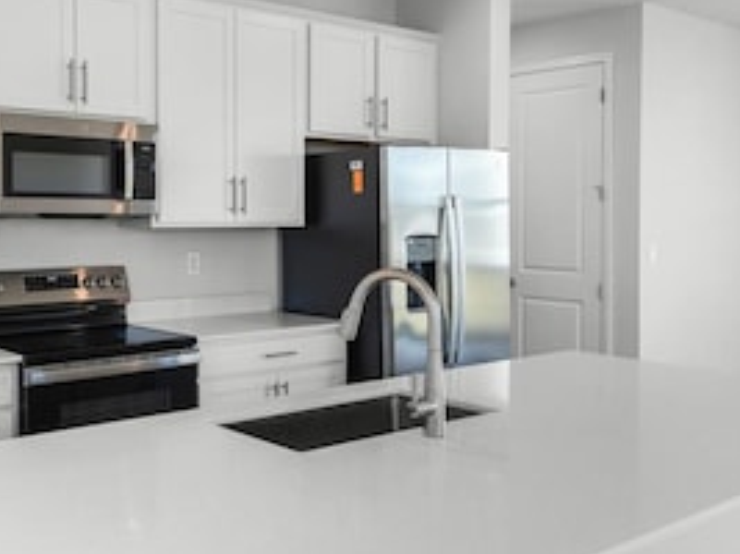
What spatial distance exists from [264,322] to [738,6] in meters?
3.76

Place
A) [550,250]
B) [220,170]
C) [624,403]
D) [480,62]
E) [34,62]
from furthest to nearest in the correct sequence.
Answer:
1. [550,250]
2. [480,62]
3. [220,170]
4. [34,62]
5. [624,403]

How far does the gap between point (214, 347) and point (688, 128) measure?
12.6ft

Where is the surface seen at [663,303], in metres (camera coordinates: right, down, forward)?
(1.74, 0.16, 6.02)

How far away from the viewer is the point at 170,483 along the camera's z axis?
1588 millimetres

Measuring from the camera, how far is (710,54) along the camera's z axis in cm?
648

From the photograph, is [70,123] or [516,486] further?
[70,123]

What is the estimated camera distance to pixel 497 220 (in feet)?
15.5

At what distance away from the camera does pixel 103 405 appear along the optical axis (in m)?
3.17

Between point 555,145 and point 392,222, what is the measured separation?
7.90ft

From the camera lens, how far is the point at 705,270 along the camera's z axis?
6.44 m

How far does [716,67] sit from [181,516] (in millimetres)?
5958

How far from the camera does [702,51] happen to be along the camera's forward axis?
6.39 m

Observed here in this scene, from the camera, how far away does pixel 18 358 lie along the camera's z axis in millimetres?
3005

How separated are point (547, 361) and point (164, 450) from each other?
1534 mm

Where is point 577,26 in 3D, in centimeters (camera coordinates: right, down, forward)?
(127, -157, 612)

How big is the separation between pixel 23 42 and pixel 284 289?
1809mm

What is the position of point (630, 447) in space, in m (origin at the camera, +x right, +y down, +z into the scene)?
(0.50, 0.33, 1.95)

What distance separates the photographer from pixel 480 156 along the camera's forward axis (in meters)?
4.62

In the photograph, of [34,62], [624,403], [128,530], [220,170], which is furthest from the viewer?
[220,170]

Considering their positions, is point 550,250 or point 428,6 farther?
point 550,250

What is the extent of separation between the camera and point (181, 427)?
1.99 m

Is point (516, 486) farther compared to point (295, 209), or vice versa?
point (295, 209)
